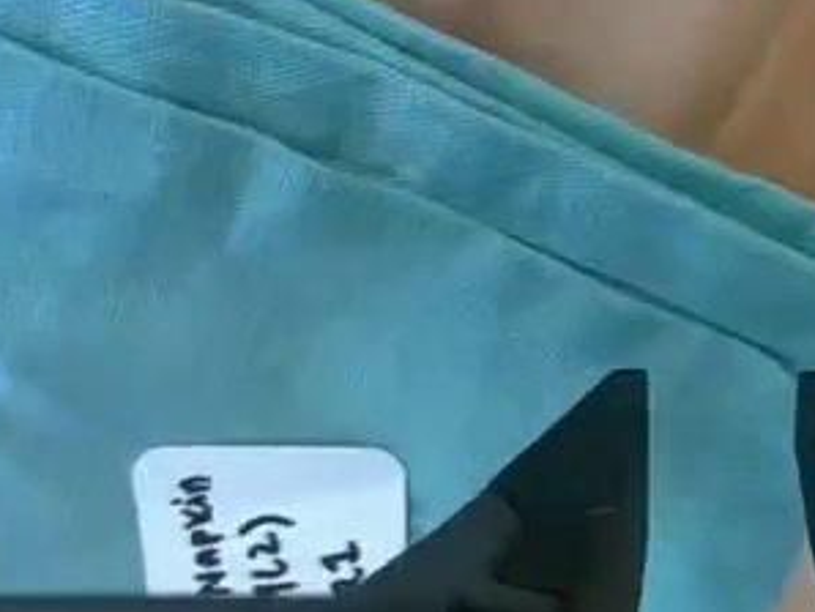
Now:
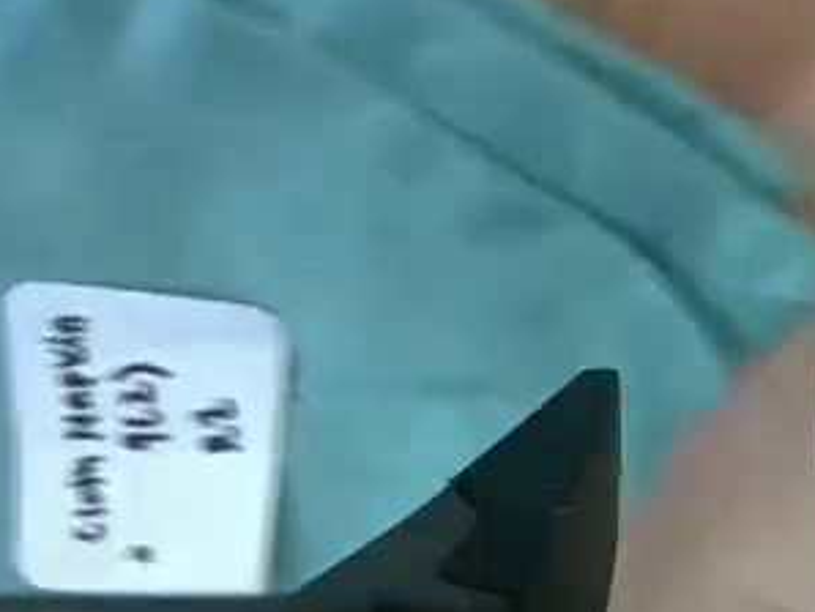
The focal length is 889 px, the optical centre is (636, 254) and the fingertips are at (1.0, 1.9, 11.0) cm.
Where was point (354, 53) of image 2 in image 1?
[456, 197]
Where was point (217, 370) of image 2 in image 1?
[340, 514]
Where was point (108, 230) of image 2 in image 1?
[231, 394]
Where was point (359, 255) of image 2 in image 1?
[472, 386]
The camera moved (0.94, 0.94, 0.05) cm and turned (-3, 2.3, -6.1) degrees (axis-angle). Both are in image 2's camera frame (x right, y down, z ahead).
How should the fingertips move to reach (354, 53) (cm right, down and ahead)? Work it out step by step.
Same point in image 1: (456, 197)
Lens distortion: small
With the camera's turn undone = (456, 197) rotated by (3, -2.3, 6.1) degrees = (427, 128)
Parallax in y = 128 − 53 = 75 px
Pixels from centre = 128 − 254 = -126 px
Depth = (focal length × move down − pixels from centre × move ahead) / parallax = (889 × 0.94 − (-126) × 0.05) / 75 = (835.66 − (-6.3)) / 75 = 841.96 / 75 = 11.2 cm
Right of the camera = (x − centre x) × depth / focal length = (354 − 636) × 11.2 / 889 = -3.6 cm
Down from the camera = (y − centre y) × depth / focal length = (53 − 254) × 11.2 / 889 = -2.5 cm
Offset = (right, down, depth) − fingertips = (-3.6, -2.5, 11.2) − (1.0, 1.9, 11.0) = (-4.6, -4.4, 0.2) cm
Between the fingers? no
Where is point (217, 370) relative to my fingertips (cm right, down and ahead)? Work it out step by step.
Same point in image 1: (340, 514)
Lens distortion: small
With the camera's turn undone = (340, 514) rotated by (3, -2.3, 6.1) degrees = (280, 433)
Parallax in x = 280 − 217 = 63 px
Pixels from centre = 280 − 636 = -356 px
Depth = (focal length × move right − pixels from centre × move ahead) / parallax = (889 × 0.94 − (-356) × 0.05) / 63 = (835.66 − (-17.8)) / 63 = 853.46 / 63 = 13.5 cm
Right of the camera = (x − centre x) × depth / focal length = (217 − 636) × 13.5 / 889 = -6.4 cm
Down from the camera = (y − centre y) × depth / focal length = (370 − 254) × 13.5 / 889 = 1.8 cm
Offset = (right, down, depth) − fingertips = (-6.4, 1.8, 13.5) − (1.0, 1.9, 11.0) = (-7.4, -0.1, 2.5) cm
Between the fingers? no
